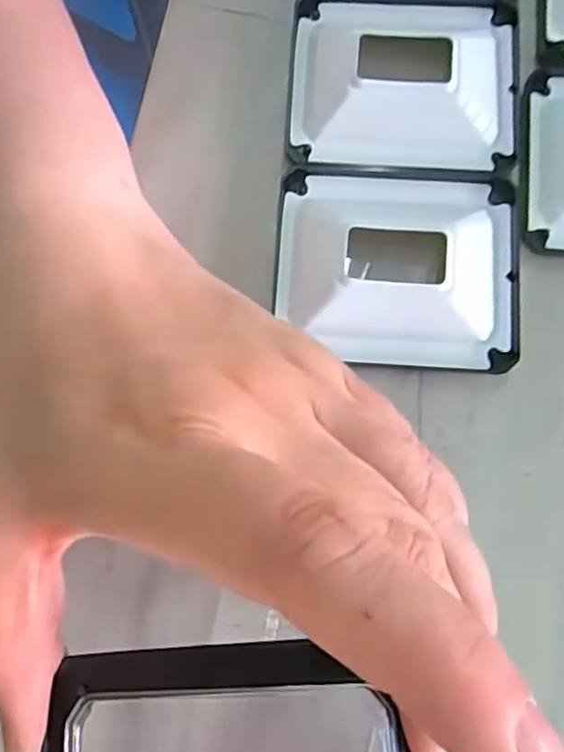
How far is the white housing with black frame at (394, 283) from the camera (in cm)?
20.8
